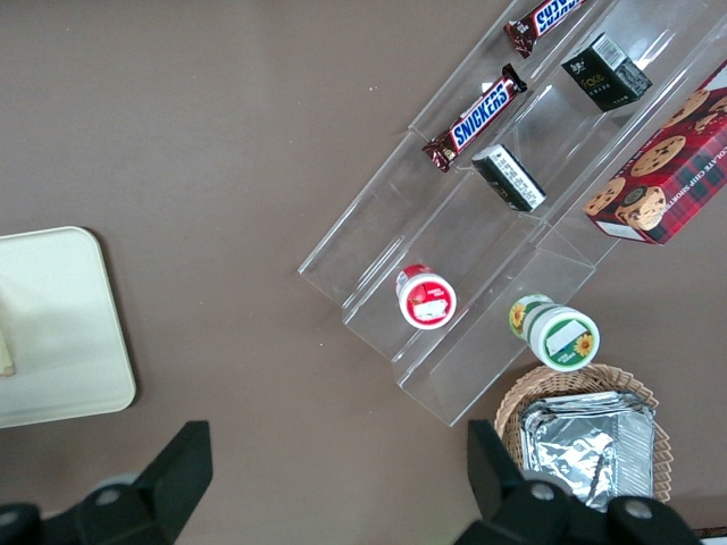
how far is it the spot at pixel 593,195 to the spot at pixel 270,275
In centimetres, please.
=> 40.0
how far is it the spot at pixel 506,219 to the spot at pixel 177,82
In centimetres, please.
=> 45.4
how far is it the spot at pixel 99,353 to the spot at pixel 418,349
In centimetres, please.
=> 43.9
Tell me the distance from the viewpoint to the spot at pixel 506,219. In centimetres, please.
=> 60.2
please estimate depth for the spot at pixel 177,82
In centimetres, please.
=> 56.3
